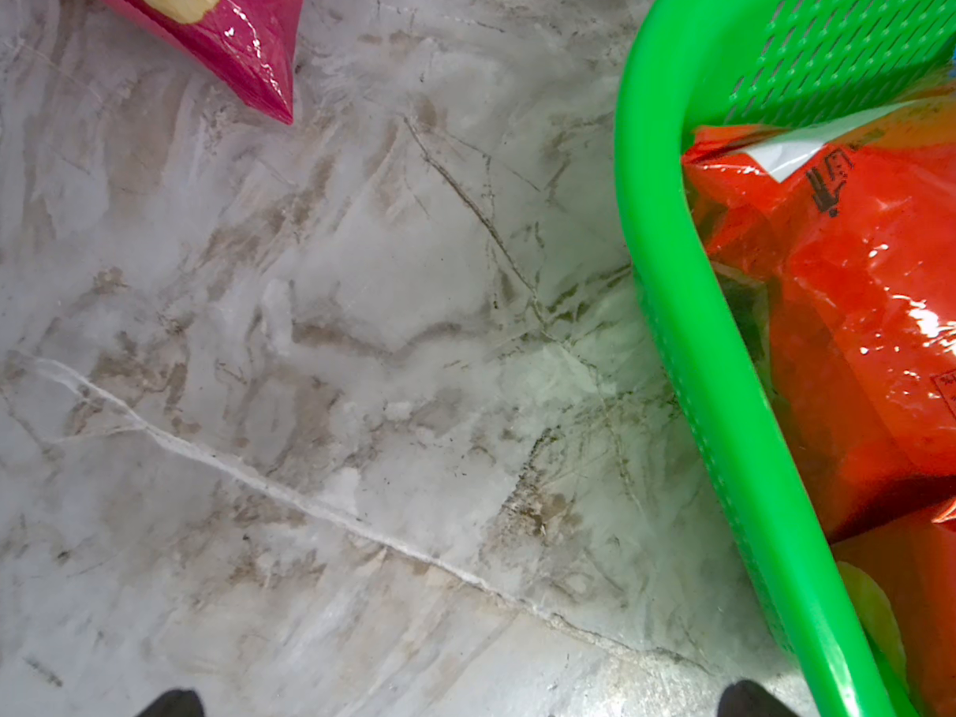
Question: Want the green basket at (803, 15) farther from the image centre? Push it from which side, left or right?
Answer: left

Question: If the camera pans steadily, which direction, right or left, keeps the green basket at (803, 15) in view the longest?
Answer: right

